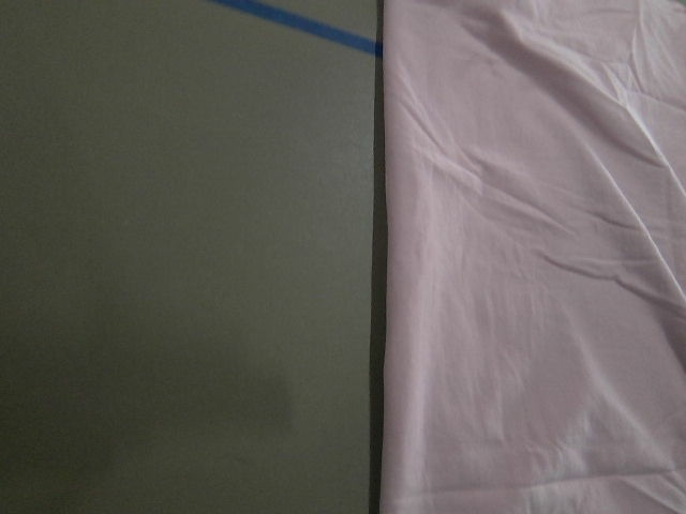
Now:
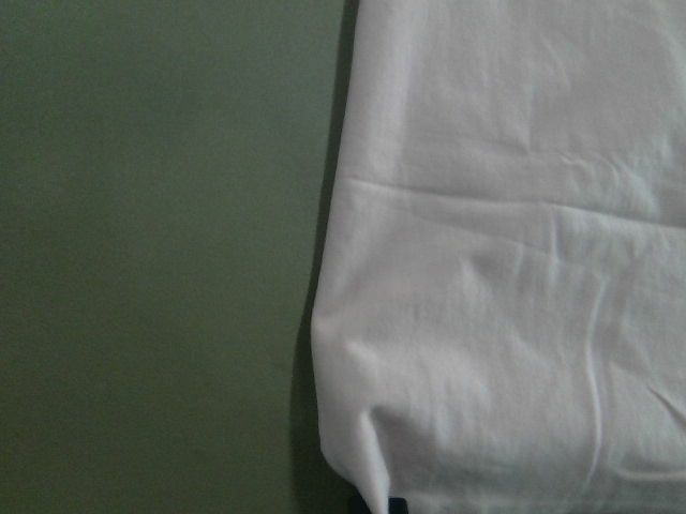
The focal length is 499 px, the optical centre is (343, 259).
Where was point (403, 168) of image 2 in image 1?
[426, 478]
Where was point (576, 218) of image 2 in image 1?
[540, 494]
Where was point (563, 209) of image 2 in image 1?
[532, 489]
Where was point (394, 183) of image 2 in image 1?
[422, 491]
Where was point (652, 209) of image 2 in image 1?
[582, 469]
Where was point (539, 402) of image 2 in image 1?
out of view
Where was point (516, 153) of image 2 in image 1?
[497, 449]
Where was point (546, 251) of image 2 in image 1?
out of view
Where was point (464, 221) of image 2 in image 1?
[470, 511]
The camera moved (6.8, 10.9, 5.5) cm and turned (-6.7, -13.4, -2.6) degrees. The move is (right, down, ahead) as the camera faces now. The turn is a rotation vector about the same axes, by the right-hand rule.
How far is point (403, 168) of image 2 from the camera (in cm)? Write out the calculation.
Same point in image 1: (426, 478)
Lens distortion: small
Corrected for the turn = (426, 478) rotated by (6.7, 13.4, 2.6) degrees = (537, 429)
Shift in y = 429 − 168 = 261 px
Pixels from centre = 429 − 259 = 170 px
Depth = (focal length × move down − pixels from centre × move ahead) ÷ shift = (499 × 10.9 − 170 × 5.5) ÷ 261 = (5439.1 − 935) ÷ 261 = 4504.1 ÷ 261 = 17.3 cm
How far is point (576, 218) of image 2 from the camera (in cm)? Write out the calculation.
Same point in image 1: (540, 494)
Lens distortion: small
Corrected for the turn = (540, 494) rotated by (6.7, 13.4, 2.6) degrees = (665, 462)
Shift in y = 462 − 218 = 244 px
Pixels from centre = 462 − 259 = 203 px
Depth = (focal length × move down − pixels from centre × move ahead) ÷ shift = (499 × 10.9 − 203 × 5.5) ÷ 244 = (5439.1 − 1116.5) ÷ 244 = 4322.6 ÷ 244 = 17.7 cm
